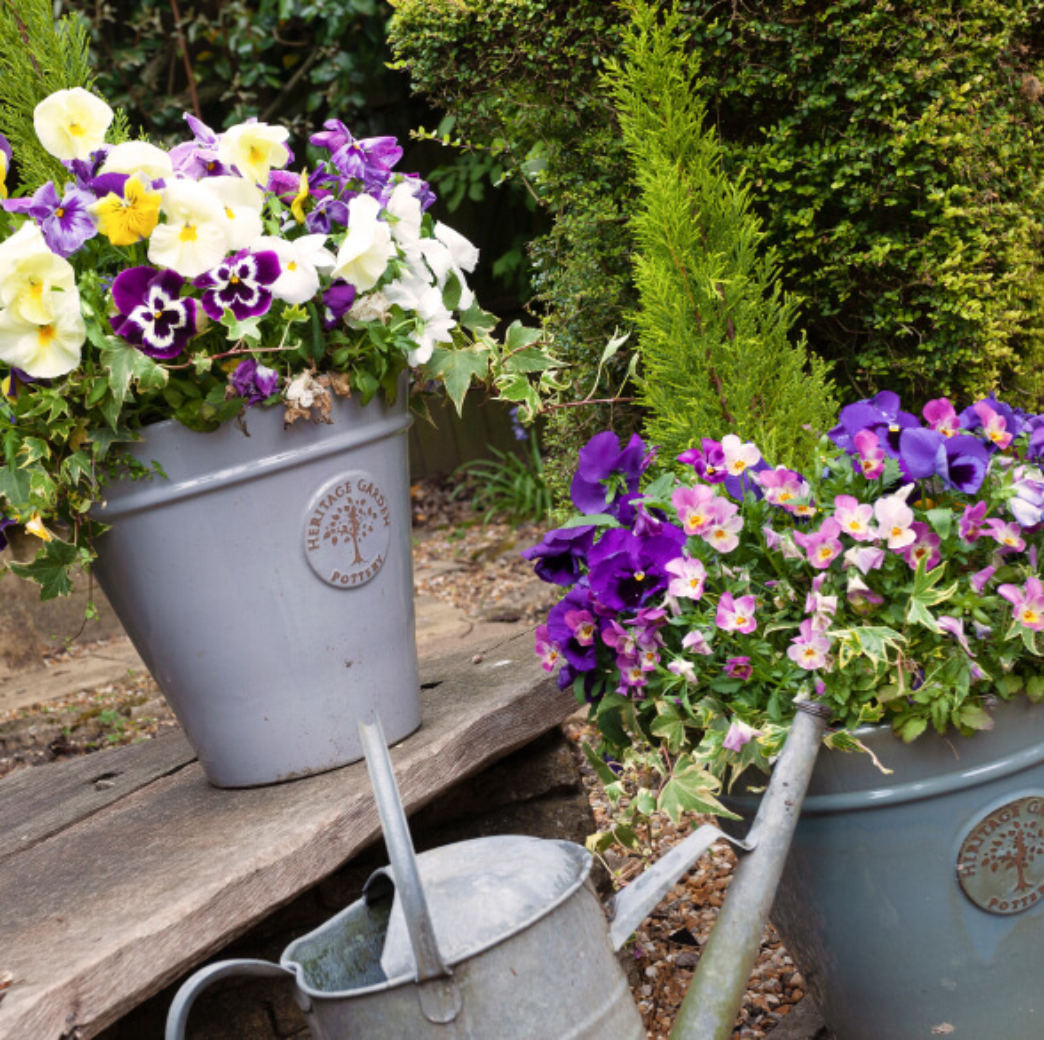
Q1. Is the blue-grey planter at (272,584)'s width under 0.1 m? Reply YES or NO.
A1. NO

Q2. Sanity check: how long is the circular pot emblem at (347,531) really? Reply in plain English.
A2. 0.09 m.

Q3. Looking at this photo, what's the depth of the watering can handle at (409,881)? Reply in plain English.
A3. Around 1.03 m.

